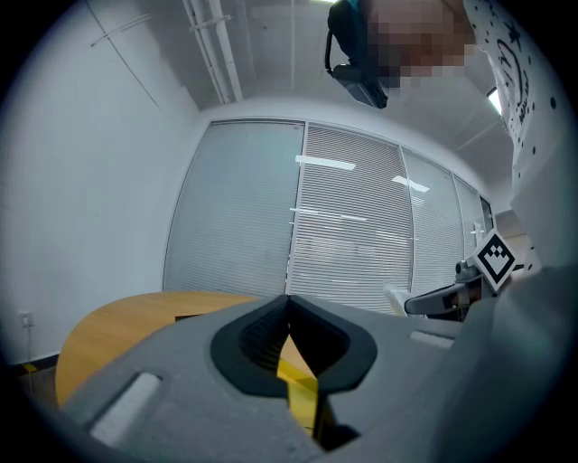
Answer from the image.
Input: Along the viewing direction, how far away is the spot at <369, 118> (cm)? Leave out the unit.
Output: 127.6
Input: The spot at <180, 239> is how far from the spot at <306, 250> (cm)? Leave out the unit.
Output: 108.1
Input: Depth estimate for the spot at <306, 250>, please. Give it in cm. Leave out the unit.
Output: 100.3
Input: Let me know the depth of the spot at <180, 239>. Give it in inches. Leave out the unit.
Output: 39.5
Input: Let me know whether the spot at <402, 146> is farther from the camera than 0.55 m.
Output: yes
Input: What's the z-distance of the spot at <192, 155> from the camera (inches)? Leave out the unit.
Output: 44.1
